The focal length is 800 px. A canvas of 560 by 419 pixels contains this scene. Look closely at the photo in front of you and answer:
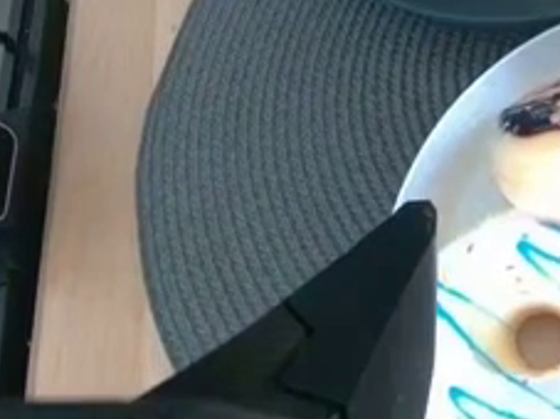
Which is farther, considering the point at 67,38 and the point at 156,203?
the point at 67,38

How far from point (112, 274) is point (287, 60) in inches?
4.24

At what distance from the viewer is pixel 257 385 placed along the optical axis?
6.4cm

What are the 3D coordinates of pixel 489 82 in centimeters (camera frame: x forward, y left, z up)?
(26.6, -7.1, 4.3)

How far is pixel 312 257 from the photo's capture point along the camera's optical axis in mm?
298

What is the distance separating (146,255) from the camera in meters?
0.331

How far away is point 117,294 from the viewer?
1.089 feet

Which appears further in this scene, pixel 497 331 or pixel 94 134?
pixel 94 134

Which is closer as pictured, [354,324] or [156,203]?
[354,324]

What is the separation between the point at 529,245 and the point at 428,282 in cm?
15.0

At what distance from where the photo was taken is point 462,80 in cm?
29.7

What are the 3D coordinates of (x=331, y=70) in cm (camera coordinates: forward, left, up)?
(32.4, -2.1, 5.6)

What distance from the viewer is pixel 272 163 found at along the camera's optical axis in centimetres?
32.0

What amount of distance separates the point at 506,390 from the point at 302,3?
0.193 metres

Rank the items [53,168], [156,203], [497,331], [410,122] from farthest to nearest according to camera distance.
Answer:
[53,168], [156,203], [410,122], [497,331]

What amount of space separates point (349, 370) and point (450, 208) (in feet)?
0.672

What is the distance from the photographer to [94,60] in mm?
386

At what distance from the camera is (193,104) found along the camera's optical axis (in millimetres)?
348

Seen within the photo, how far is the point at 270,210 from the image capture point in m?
0.313

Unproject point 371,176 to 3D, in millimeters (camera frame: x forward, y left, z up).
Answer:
(299, -34, 12)

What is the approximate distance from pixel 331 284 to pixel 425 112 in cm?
22.8

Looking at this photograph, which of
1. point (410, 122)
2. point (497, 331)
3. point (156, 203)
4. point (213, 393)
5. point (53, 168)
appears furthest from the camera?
point (53, 168)

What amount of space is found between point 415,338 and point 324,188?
22.2 centimetres
